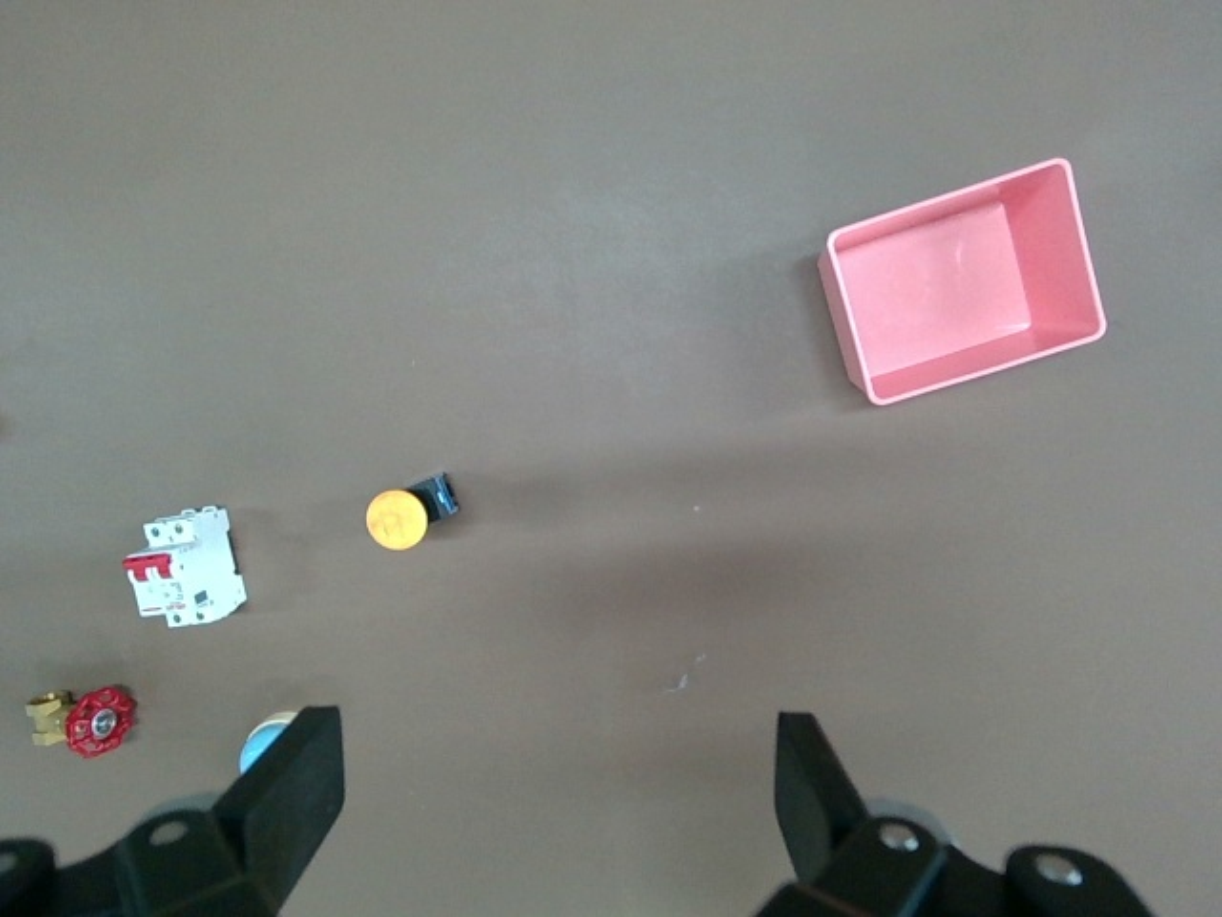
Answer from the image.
(1) To drag the yellow button at (396, 516) toward the centre of the photo, which way should it be pulled, right or left?
Solution: right
(2) To move the pink bin at (965, 285) toward the middle of the image, do I slide it left or right?
Solution: left
